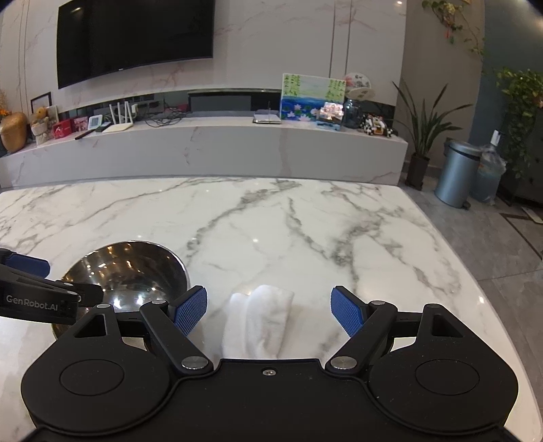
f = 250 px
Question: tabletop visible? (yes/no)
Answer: yes

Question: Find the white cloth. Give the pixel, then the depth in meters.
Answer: x=260, y=321, 0.217 m

